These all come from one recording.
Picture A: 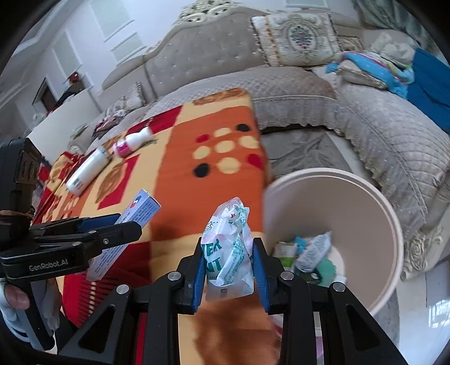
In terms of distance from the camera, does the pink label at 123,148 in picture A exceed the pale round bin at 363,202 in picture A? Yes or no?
yes
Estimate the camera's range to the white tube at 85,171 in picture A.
Its depth is about 0.376m.
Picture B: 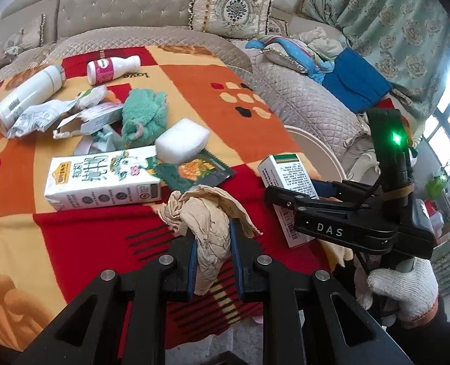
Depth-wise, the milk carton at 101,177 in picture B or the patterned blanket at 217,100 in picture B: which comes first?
I'd say the milk carton.
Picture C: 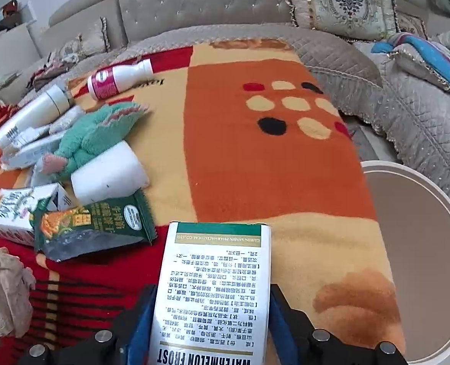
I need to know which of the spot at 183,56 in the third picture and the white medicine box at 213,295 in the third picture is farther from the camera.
It would be the spot at 183,56 in the third picture.
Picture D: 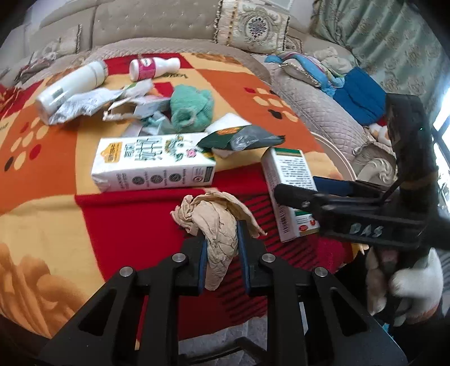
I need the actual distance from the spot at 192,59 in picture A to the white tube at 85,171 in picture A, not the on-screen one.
It's about 1.366m.
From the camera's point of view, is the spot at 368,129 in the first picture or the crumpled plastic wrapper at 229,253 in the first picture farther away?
Looks like the spot at 368,129 in the first picture.
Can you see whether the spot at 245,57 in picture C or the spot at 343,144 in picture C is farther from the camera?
Farther: the spot at 245,57 in picture C
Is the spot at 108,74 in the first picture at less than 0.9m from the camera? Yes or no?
no
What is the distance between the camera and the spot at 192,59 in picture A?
I'd estimate 1.119m.
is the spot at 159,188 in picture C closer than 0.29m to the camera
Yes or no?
yes
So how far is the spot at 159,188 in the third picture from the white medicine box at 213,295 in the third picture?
The distance is about 0.116m.
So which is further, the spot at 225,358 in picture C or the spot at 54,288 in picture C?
The spot at 54,288 in picture C is further.
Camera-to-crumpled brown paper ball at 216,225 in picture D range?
The crumpled brown paper ball at 216,225 in picture D sits about 0.108m away.
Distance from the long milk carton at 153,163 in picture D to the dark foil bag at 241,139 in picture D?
The distance is about 0.079m.
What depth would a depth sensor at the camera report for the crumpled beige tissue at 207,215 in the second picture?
It's about 0.110m away.
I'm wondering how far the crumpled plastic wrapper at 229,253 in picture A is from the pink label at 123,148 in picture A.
Approximately 0.420m.
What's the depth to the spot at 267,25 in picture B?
It's 1.238m away.
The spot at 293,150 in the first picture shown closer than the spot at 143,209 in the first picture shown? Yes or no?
no
